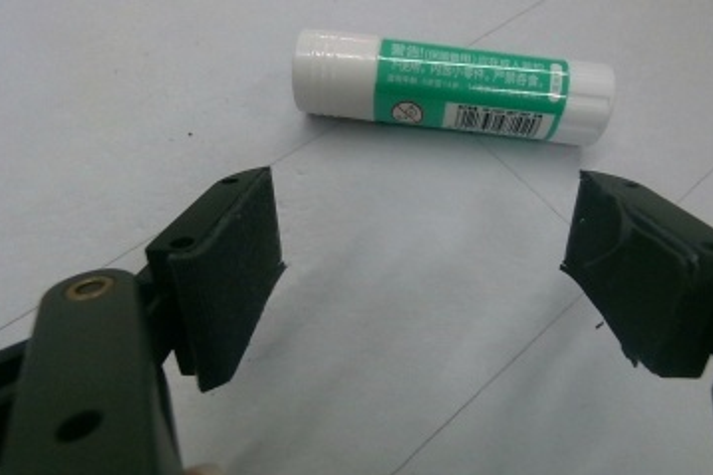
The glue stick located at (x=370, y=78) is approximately 2.3 cm in width.
